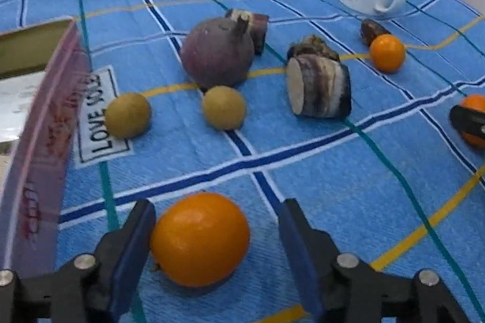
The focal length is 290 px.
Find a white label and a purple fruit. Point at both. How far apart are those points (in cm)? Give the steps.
White label: pixel (95, 145), depth: about 16.4 cm
Purple fruit: pixel (218, 50), depth: about 17.6 cm
Offset in the image plane: about 9.6 cm
Depth offset = 17.6 - 16.4 = 1.2 cm
Total distance = sqrt(offset in the image plane^2 + depth offset^2) = sqrt(9.6^2 + 1.2^2) = 9.7 cm
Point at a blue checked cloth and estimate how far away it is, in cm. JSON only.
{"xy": [367, 181], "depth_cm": 14.4}
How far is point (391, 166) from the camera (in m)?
0.15
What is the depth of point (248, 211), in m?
0.13
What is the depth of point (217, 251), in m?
0.09
